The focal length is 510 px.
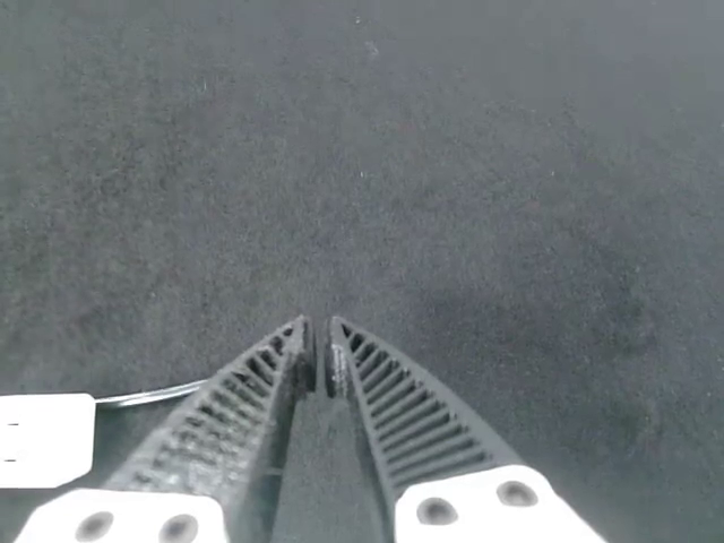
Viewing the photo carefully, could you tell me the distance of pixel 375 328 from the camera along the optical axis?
0.218 m

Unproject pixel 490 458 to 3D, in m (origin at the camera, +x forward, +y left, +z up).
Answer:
(0.086, -0.023, -0.032)

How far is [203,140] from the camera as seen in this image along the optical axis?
10.11 inches

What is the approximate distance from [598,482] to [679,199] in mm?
142

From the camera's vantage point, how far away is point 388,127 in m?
0.264

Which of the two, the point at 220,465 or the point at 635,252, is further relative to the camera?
the point at 635,252

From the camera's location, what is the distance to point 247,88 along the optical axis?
0.272 metres

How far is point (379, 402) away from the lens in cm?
10.2

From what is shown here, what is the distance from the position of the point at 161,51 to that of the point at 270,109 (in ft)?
0.239

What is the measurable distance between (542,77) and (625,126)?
5.0 cm

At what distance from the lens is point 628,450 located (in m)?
0.199

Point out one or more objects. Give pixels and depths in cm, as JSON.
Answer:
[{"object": "outlet block", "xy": [45, 439], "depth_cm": 17.3}]

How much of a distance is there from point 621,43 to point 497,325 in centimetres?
19.1

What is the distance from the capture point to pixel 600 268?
23.2 cm

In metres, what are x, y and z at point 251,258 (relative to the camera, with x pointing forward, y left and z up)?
(0.230, 0.047, 0.003)

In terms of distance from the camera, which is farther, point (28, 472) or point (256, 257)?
point (256, 257)

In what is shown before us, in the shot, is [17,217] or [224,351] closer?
[224,351]

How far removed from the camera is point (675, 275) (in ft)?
0.761
